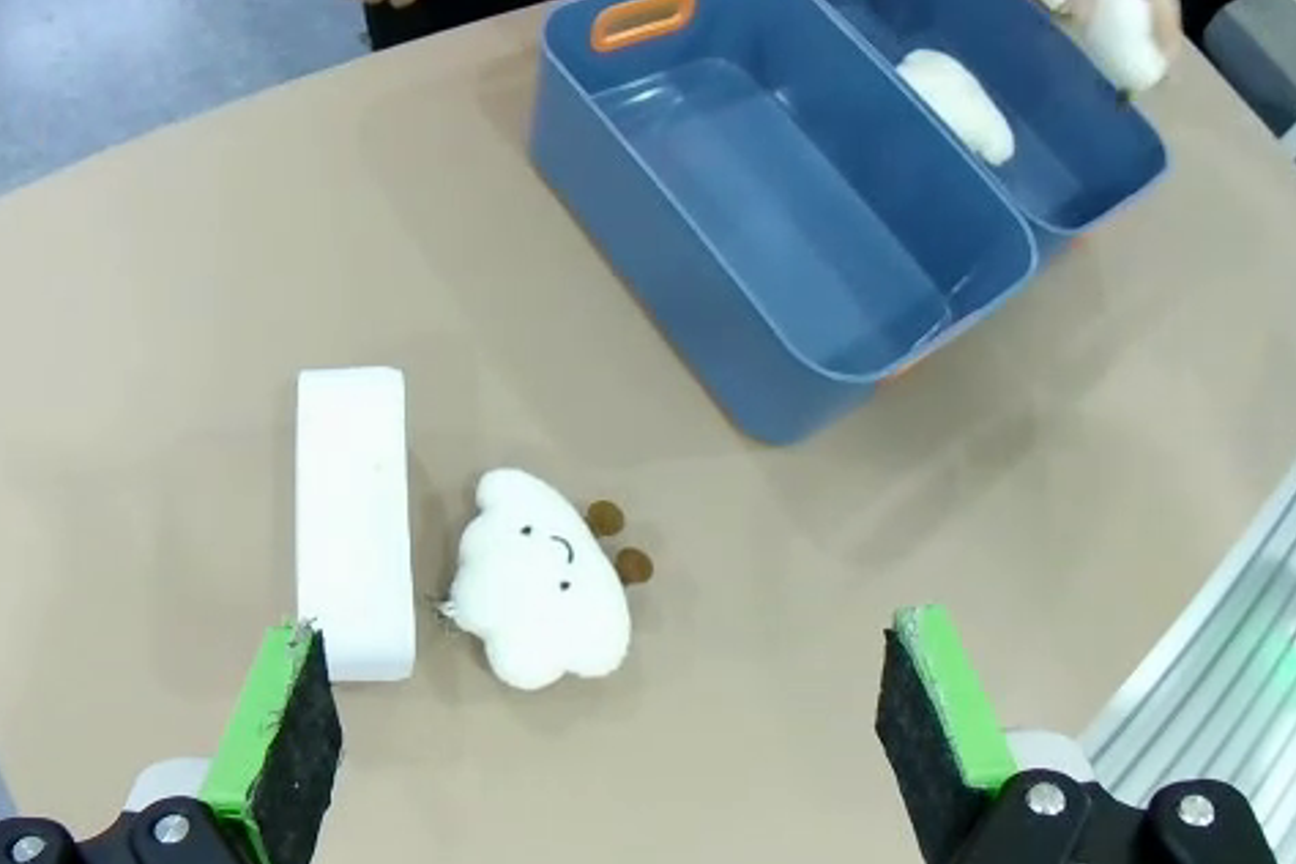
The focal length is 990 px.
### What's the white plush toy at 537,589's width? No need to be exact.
Around 93 millimeters

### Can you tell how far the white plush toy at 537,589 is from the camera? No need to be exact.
Around 436 millimeters

